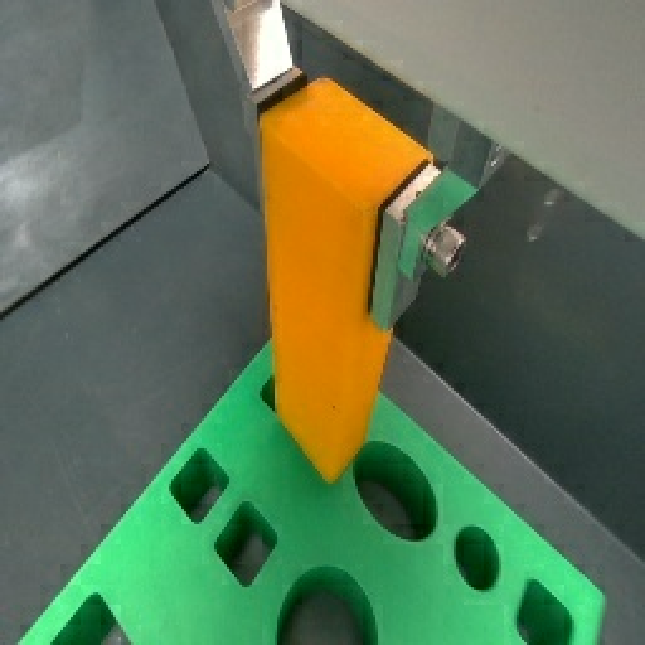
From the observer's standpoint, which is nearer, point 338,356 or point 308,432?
point 338,356

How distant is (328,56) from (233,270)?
166 mm

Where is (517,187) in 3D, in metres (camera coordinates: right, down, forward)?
(0.134, -0.067, 0.259)

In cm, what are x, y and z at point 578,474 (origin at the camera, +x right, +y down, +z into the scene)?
(19.3, 8.4, 28.6)

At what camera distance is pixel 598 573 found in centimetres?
26.9

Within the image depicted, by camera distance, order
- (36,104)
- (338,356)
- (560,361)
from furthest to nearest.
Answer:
(36,104)
(560,361)
(338,356)

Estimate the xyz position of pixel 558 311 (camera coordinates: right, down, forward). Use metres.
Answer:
(0.165, -0.006, 0.265)

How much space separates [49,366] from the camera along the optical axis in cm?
32.2

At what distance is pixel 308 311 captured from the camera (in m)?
0.156

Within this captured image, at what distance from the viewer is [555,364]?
10.83 inches

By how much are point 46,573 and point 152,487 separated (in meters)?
0.094

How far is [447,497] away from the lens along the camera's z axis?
0.239 meters

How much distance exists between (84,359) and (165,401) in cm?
7.9

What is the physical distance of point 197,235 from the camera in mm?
401

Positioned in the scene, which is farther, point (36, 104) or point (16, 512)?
point (36, 104)

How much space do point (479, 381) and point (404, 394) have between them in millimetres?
60

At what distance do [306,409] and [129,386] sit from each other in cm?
18.7

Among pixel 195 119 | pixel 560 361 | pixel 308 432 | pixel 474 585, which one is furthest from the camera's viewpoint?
pixel 195 119

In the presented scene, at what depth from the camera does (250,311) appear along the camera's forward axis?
360 millimetres

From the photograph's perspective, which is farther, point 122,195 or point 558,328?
point 122,195

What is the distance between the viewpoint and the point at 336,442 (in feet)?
0.637

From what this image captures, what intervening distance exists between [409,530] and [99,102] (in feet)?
1.337

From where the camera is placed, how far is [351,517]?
23.0 centimetres
